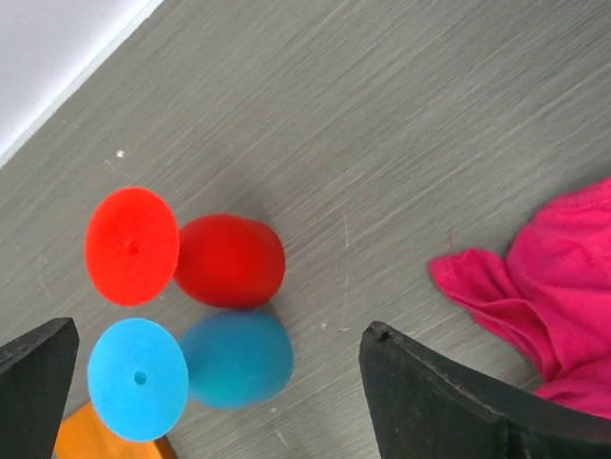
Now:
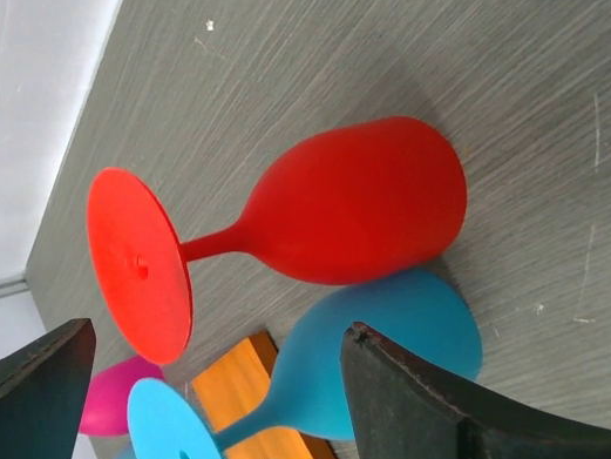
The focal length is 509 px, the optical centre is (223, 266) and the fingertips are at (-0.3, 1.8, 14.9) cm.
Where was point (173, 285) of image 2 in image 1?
[161, 253]
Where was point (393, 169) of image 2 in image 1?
[254, 237]
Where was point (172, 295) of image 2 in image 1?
[158, 260]
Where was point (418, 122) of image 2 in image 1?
[260, 222]
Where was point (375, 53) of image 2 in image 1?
[236, 183]
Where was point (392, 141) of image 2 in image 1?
[250, 226]
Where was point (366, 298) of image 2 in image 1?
[231, 321]
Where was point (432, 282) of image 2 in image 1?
[265, 316]
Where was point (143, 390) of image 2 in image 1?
[116, 329]
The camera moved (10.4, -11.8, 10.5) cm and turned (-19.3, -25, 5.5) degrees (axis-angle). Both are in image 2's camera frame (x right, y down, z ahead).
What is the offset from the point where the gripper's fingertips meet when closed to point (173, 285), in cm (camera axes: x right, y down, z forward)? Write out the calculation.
Match in image 1: (161, 253)
Lens distortion: small
Without the rotation = (161, 253) rotated by (19.3, 25, -5.5) degrees = (384, 61)
Shift in y = 61 - 285 = -224 px
Pixels from centre = 61 - 266 = -205 px
Depth = (focal length * move down - pixels from centre * move ahead) / shift = (509 * (-11.8) - (-205) * 10.5) / (-224) = (-6006.2 - (-2152.5)) / (-224) = -3853.7 / (-224) = 17.2 cm
Right of the camera = (x - centre x) * depth / focal length = (173 - 223) * 17.2 / 509 = -1.7 cm
Down from the camera = (y - centre y) * depth / focal length = (285 - 266) * 17.2 / 509 = 0.6 cm
Offset = (right, down, depth) - fingertips = (-1.7, 0.6, 17.2) - (-0.3, 1.8, 14.9) = (-1.4, -1.2, 2.3) cm
If I closed now, would that point be between the fingertips? no
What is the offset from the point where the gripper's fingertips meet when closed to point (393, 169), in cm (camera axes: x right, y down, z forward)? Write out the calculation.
Match in image 1: (254, 237)
Lens distortion: small
Without the rotation = (254, 237) rotated by (19.3, 25, -5.5) degrees = (502, 18)
Shift in y = 18 - 169 = -151 px
Pixels from centre = 18 - 266 = -248 px
Depth = (focal length * move down - pixels from centre * move ahead) / shift = (509 * (-11.8) - (-248) * 10.5) / (-151) = (-6006.2 - (-2604)) / (-151) = -3402.2 / (-151) = 22.5 cm
Right of the camera = (x - centre x) * depth / focal length = (393 - 223) * 22.5 / 509 = 7.5 cm
Down from the camera = (y - centre y) * depth / focal length = (169 - 266) * 22.5 / 509 = -4.3 cm
Offset = (right, down, depth) - fingertips = (7.5, -4.3, 22.5) - (-0.3, 1.8, 14.9) = (7.8, -6.1, 7.6) cm
If I closed now, would that point be between the fingertips? no
